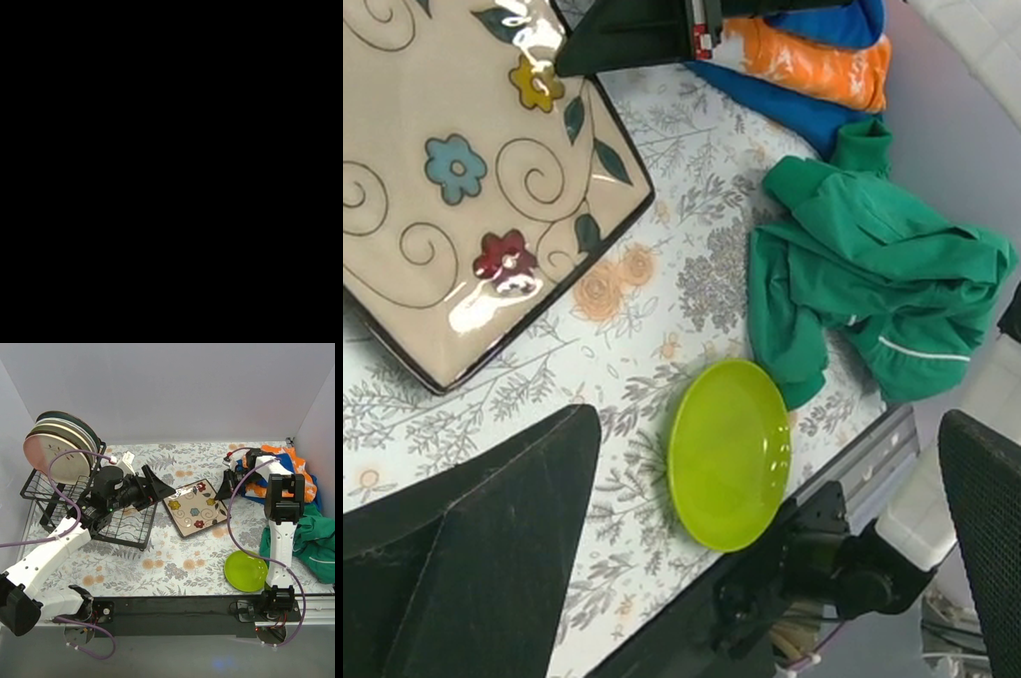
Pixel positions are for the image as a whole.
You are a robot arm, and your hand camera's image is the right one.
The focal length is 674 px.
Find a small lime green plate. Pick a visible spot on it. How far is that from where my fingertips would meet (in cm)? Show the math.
Where the fingertips would meet: at (763, 420), depth ≈ 14.9 cm
Small lime green plate: at (729, 452), depth ≈ 54.5 cm
Ahead = object depth - fingertip depth = 54.5 - 14.9 = 39.6 cm
Right of the fingertips ≈ -3.1 cm
Down from the fingertips ≈ 7.3 cm
Distance = sqrt(ahead^2 + right^2 + down^2) = sqrt(39.6^2 + (-3.1)^2 + 7.3^2) = 40.4 cm
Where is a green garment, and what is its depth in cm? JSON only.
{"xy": [886, 283], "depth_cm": 57.3}
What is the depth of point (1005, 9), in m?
0.371
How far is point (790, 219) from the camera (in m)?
0.604
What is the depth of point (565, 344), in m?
0.430
